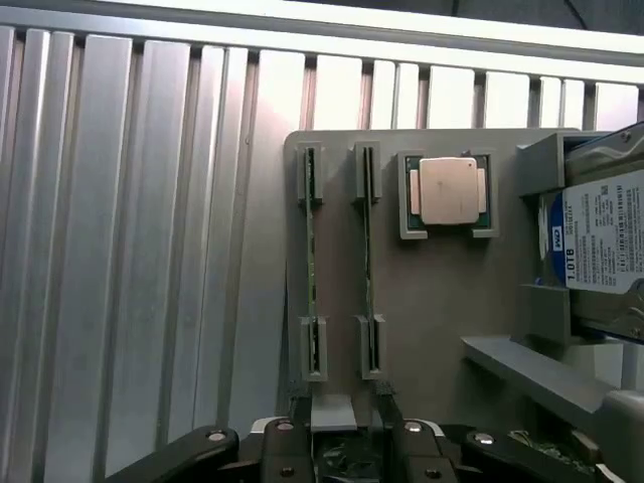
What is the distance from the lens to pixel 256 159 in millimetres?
299

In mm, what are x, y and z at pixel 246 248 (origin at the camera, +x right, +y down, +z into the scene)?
(-56, 1, 295)

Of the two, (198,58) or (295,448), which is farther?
(198,58)

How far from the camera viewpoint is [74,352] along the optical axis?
0.292 metres

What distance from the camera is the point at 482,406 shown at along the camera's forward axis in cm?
22.9

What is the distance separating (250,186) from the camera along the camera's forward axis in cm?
29.8

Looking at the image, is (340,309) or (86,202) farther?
(86,202)

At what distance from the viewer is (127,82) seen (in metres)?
0.299

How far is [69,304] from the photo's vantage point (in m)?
0.293

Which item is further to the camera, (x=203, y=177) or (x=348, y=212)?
(x=203, y=177)

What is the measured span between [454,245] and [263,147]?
6.20 inches

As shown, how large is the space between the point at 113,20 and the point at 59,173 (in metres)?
0.122

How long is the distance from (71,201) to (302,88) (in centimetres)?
19.4

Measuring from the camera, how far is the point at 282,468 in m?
0.084

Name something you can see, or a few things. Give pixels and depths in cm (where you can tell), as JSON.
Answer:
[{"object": "grey holder", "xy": [433, 292]}, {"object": "ram sticks", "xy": [309, 262]}, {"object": "CPU", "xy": [449, 188], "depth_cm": 21.3}]

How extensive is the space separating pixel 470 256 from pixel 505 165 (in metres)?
0.058

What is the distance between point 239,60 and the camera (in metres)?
0.302

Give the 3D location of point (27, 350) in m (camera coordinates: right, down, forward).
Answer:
(-0.216, 0.077, 0.289)
